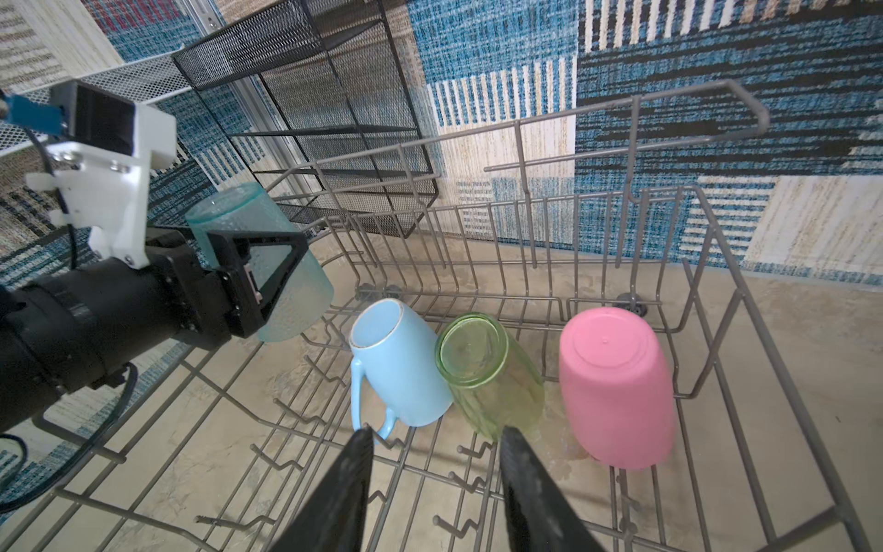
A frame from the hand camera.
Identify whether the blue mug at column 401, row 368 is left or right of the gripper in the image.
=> left
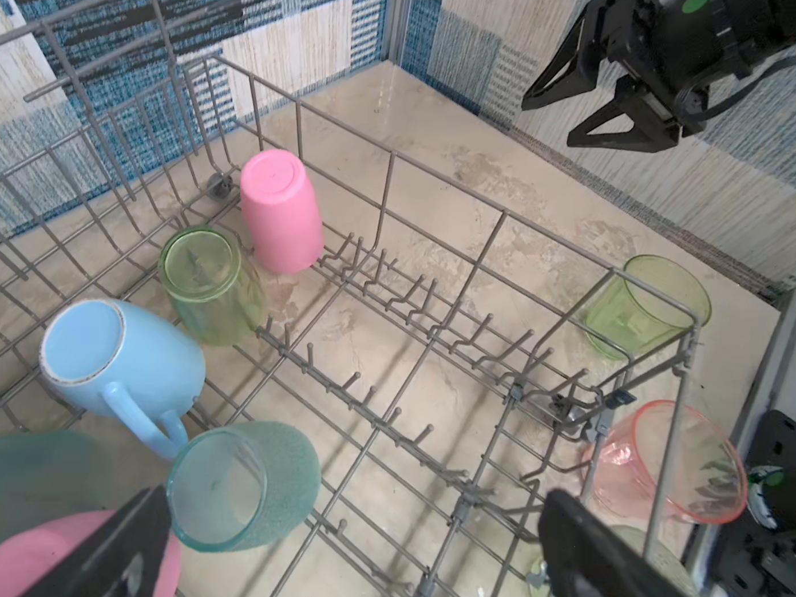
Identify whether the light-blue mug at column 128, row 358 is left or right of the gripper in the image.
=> left
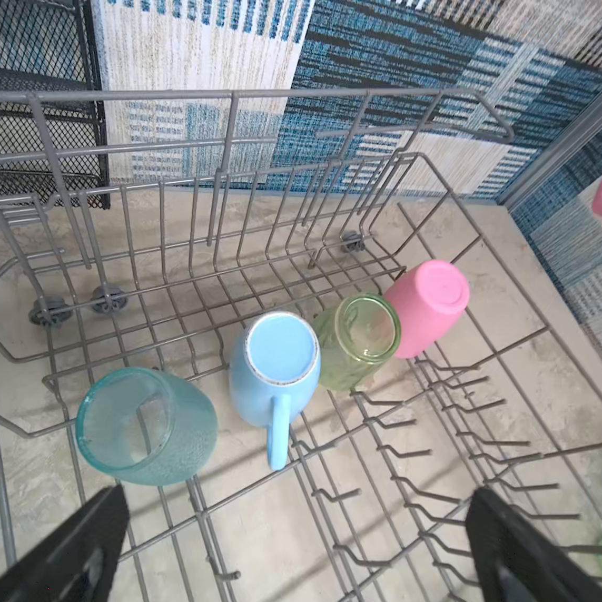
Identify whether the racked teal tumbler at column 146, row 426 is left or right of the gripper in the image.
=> left
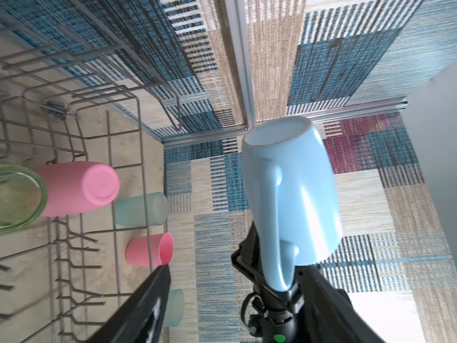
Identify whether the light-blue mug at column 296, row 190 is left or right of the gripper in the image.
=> right
